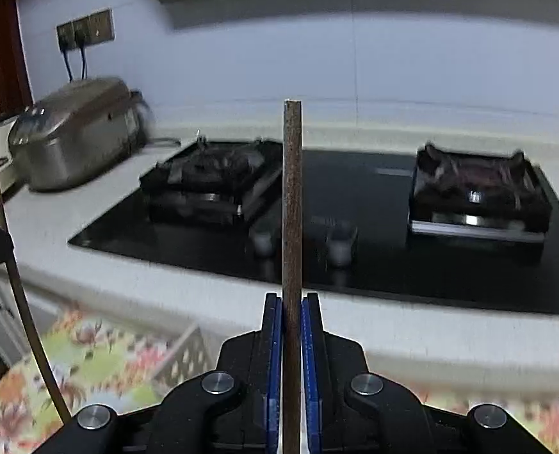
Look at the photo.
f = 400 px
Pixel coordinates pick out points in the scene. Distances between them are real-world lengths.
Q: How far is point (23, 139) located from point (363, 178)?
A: Around 74.4 cm
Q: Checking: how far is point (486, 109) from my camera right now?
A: Around 74.5 cm
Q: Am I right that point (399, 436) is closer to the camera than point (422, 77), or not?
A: Yep
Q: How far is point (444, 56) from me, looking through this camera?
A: Around 72.3 cm
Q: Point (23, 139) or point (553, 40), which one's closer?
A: Point (553, 40)
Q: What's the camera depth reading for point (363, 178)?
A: Around 70.1 cm
